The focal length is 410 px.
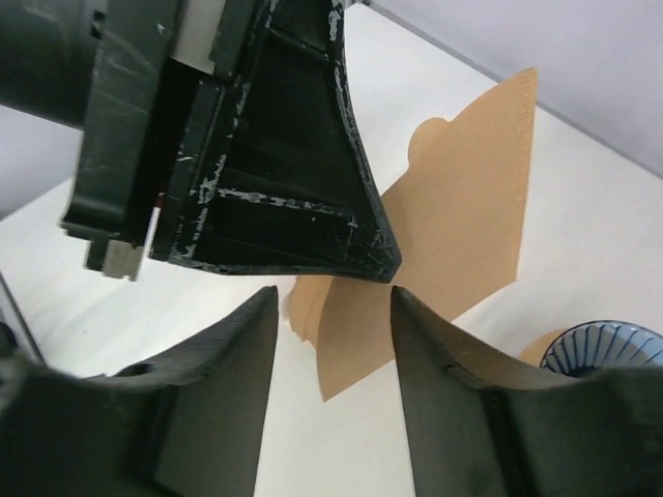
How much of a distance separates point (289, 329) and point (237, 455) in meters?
0.363

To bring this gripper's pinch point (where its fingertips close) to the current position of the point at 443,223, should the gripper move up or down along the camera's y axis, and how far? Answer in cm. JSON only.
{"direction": "up", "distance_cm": 2.7}

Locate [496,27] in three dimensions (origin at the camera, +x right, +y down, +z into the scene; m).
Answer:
(0.234, -0.325, 0.584)

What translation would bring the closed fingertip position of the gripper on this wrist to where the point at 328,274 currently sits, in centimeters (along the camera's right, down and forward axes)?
(-0.1, -0.8, -0.9)

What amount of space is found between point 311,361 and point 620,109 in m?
0.502

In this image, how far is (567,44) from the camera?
51.9 cm

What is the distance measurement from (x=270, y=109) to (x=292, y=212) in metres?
0.031

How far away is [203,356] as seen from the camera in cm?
8.5

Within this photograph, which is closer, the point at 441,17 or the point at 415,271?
the point at 415,271

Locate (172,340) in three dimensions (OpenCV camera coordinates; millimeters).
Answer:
(-184, 101, 455)

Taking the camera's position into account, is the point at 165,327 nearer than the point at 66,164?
Yes

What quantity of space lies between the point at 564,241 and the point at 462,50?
368 millimetres

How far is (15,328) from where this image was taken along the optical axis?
47.1cm

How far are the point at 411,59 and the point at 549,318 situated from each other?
449 mm

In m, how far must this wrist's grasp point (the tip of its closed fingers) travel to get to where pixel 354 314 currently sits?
0.020

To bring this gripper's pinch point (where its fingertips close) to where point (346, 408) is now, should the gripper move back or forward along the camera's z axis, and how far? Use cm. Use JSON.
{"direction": "forward", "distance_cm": 25.8}

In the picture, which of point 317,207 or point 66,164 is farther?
point 66,164

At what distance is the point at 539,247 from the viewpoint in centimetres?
47.6

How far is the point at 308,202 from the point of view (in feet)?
0.398

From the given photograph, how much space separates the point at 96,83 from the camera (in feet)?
0.234

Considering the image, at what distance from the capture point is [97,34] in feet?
0.257

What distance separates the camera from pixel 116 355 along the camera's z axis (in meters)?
0.451

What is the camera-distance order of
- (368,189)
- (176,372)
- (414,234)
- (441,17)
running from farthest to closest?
1. (441,17)
2. (414,234)
3. (368,189)
4. (176,372)

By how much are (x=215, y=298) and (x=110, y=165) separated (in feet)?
1.361

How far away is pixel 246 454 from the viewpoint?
99 millimetres

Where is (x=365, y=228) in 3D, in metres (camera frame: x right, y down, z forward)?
(0.010, -0.007, 0.135)

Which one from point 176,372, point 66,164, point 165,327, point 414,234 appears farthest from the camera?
point 66,164
